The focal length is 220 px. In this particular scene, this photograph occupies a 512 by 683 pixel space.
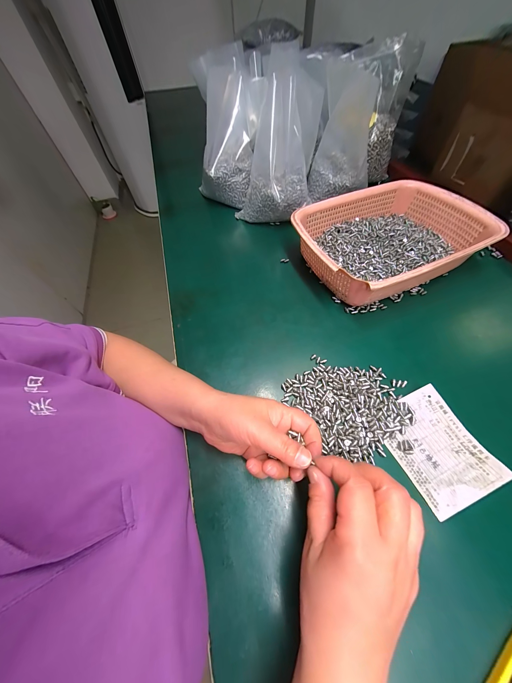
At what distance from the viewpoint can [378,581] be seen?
131 millimetres

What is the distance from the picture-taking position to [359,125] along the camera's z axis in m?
0.395

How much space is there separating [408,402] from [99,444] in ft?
1.078

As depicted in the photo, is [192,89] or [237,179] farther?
[192,89]

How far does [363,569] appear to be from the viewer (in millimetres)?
133

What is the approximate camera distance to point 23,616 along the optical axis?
0.382 ft

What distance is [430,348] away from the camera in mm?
353

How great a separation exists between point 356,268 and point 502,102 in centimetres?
40.4

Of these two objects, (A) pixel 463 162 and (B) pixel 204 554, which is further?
(A) pixel 463 162

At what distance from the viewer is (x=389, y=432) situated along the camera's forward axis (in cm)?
26.1

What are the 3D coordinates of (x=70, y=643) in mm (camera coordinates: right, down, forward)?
(-102, 167, 124)

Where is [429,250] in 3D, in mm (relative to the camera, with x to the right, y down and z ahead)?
(305, -160, 394)

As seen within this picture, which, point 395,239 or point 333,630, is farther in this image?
point 395,239

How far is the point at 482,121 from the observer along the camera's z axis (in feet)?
1.397

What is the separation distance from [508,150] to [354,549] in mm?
666

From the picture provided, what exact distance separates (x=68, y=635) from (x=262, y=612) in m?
0.147

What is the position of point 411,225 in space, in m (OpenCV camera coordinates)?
(0.302, -0.225, 0.435)

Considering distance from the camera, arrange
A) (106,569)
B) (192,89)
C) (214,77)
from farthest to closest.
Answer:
1. (192,89)
2. (214,77)
3. (106,569)

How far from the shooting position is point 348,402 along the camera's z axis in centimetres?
27.5

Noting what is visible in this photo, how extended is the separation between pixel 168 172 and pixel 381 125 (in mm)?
592

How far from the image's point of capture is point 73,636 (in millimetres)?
126

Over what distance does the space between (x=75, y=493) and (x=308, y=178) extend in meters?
0.644

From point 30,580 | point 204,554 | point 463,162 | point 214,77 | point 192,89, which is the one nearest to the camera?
point 30,580
